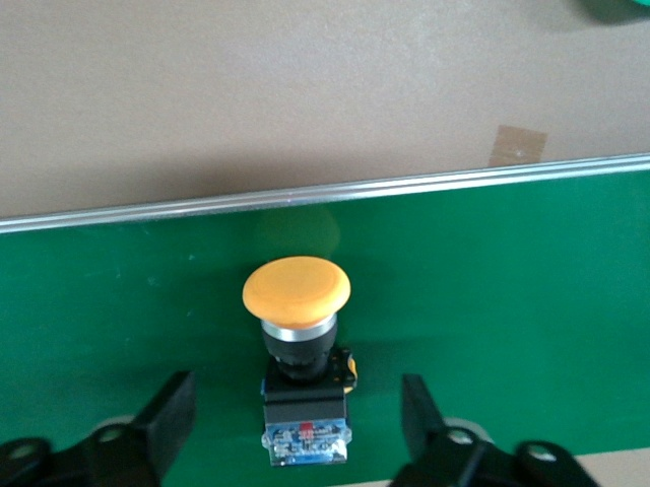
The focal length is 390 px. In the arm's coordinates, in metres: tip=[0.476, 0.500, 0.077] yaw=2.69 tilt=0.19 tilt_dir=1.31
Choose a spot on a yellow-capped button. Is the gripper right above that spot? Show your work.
Yellow-capped button: at (291, 293)
Spot straight below the gripper: (301, 387)
Error right in the picture ≈ -0.002 m
Error up in the picture ≈ 0.046 m
Picture right, in the arm's axes = (cos(yaw), sin(yaw)) = (cos(2.69), sin(2.69)) = (-0.900, 0.436)
Picture up, in the arm's axes = (-sin(yaw), cos(yaw)) = (-0.436, -0.900)
Move = error right * picture right + error up * picture up = -0.002 * (-0.900, 0.436) + 0.046 * (-0.436, -0.900) = (-0.018, -0.042) m
Goal = tip + move = (0.476, 0.500) + (-0.018, -0.042) = (0.458, 0.458) m
Length of the move = sqrt((-0.018)^2 + (-0.042)^2) = 0.046 m
Lined up (within 0.02 m)? 0.046 >= 0.02, so no
